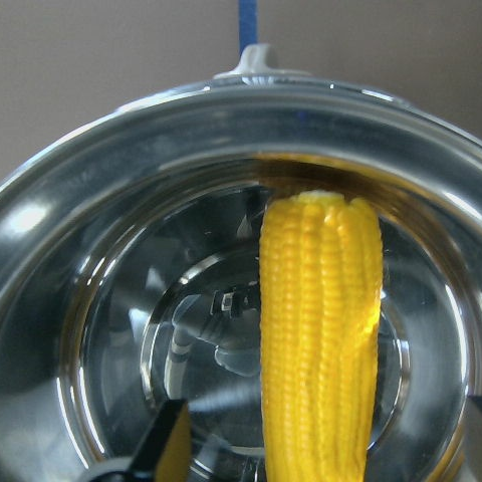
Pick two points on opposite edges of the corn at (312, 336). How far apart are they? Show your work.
Real size ≈ 4.7 cm
Edge pixels: (261, 336), (376, 336)
Apparent size = 376 - 261 = 115 px
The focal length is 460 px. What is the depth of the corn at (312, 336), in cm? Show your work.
Distance from the camera = focal length * real size / apparent size = 460 * 4.7 / 115 = 18.8 cm
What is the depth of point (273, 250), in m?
0.18
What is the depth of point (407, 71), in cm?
25.8
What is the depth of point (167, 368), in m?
0.23
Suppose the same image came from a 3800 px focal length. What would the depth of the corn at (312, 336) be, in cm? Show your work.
Distance from the camera = focal length * real size / apparent size = 3800 * 4.7 / 115 = 155.3 cm
